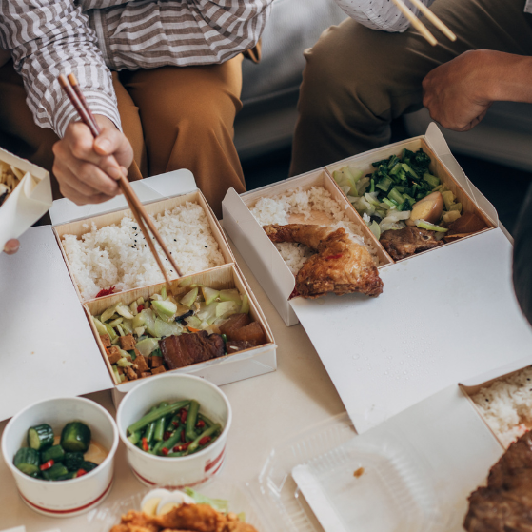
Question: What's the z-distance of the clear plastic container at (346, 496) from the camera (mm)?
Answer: Approximately 680 mm.

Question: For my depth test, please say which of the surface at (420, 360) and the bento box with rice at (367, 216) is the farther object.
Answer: The bento box with rice at (367, 216).

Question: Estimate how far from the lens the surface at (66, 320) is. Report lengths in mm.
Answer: Approximately 790 mm.

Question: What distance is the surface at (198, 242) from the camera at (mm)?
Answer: Approximately 844 mm.

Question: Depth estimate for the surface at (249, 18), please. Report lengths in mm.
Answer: Approximately 907 mm.

